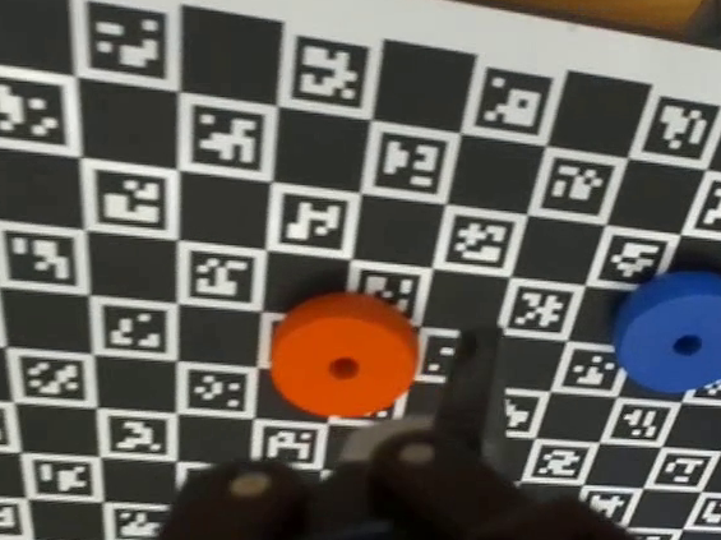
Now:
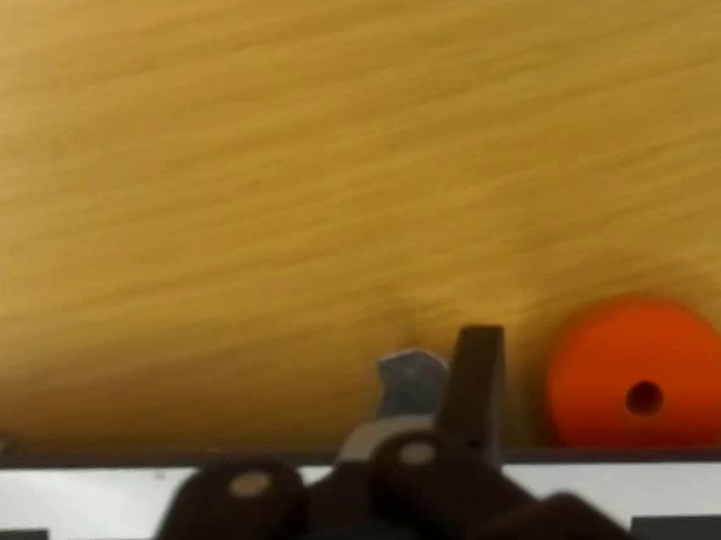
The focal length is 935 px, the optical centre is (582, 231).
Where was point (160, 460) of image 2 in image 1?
[565, 14]
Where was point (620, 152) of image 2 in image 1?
out of view
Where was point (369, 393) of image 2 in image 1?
out of view
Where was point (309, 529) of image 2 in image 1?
on the gripper
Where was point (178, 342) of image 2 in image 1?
out of view
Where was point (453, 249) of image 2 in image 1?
out of view
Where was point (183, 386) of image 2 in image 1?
out of view
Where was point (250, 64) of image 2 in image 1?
out of view
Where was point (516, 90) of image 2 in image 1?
out of view
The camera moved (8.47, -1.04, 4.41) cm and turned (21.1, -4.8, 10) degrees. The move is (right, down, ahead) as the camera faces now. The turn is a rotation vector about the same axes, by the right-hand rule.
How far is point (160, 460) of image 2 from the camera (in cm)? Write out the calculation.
Match in image 1: (565, 14)
Lens distortion: small
Corrected for the turn = (565, 14) rotated by (-21.1, 4.8, -10) degrees = (637, 361)
Parallax in x = 637 - 160 = 477 px
Pixels from centre = 637 - 582 = 55 px
Depth = (focal length * move right - pixels from centre * move ahead) / parallax = (935 * 8.47 - 55 * 4.41) / 477 = (7919.45 - 242.55) / 477 = 7676.9 / 477 = 16.1 cm
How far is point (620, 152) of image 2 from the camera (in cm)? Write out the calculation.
Match in image 1: out of view, so can't triangulate
Depth ~ 17.8 cm
